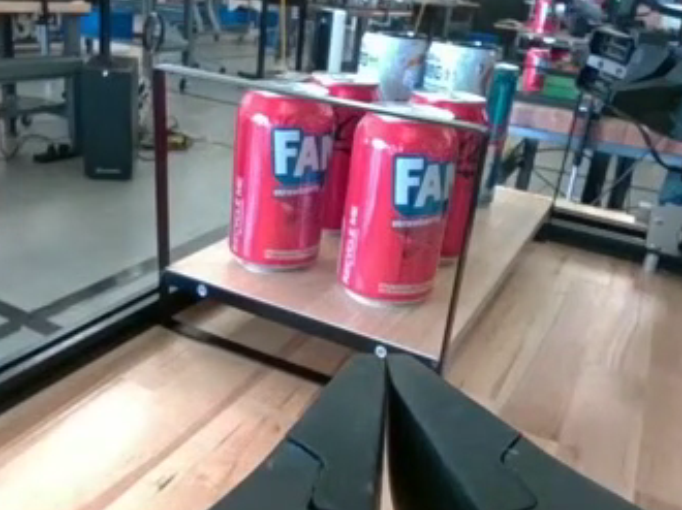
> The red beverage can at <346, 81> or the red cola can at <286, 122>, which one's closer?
The red cola can.
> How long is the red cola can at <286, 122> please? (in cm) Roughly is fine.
12 centimeters.
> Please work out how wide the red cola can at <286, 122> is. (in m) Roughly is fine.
0.06 meters.
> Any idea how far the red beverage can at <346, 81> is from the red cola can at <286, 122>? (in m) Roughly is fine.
0.11 meters.
